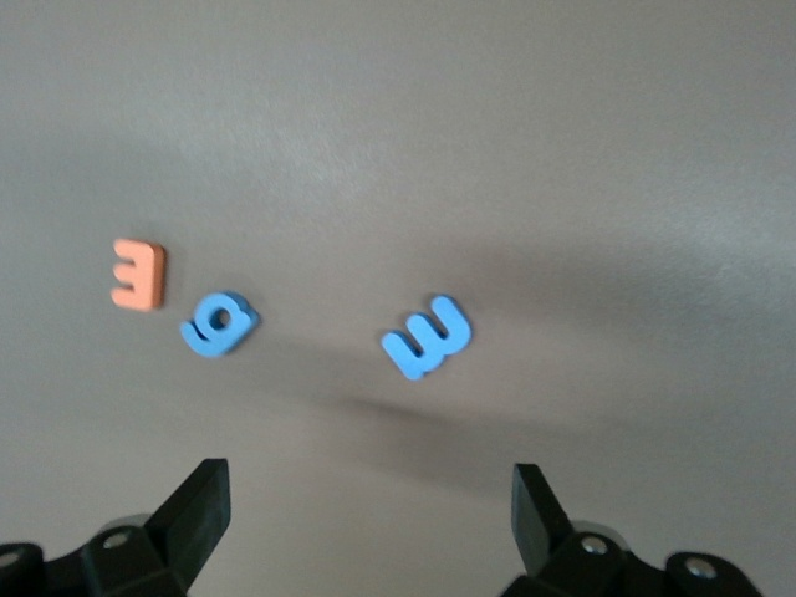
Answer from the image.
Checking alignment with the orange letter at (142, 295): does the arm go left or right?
left

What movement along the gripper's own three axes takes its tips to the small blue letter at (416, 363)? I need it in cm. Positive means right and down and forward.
[+1.6, -3.1, +5.2]

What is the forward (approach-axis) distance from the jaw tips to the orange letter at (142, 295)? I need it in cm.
6.7

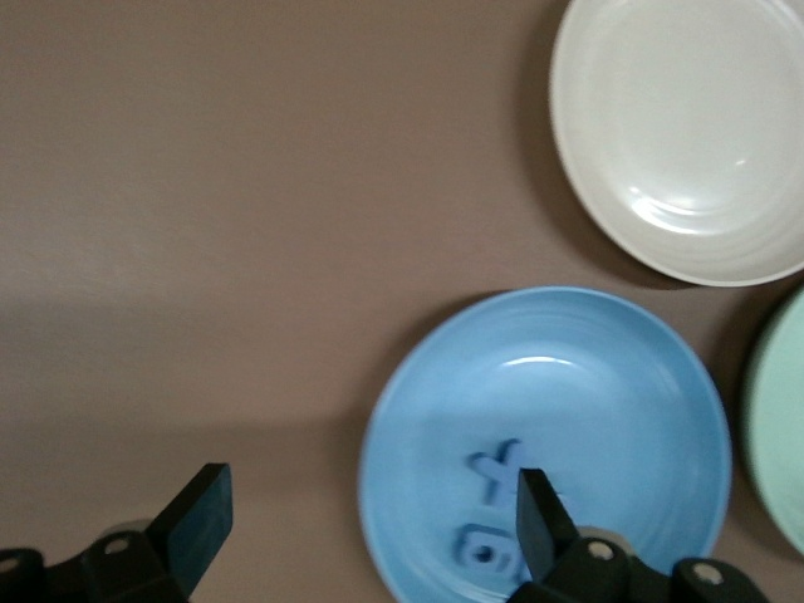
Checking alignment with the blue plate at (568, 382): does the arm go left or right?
right

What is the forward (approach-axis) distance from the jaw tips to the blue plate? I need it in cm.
10.5

